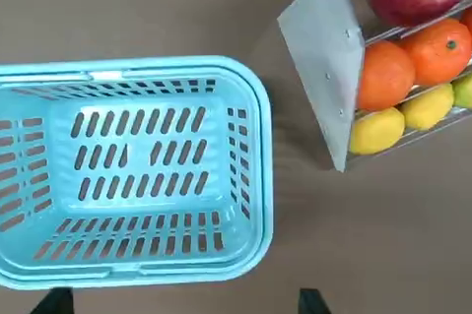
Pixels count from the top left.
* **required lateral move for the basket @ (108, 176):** Left
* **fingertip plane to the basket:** 41.1 cm
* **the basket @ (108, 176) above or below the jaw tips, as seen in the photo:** Above
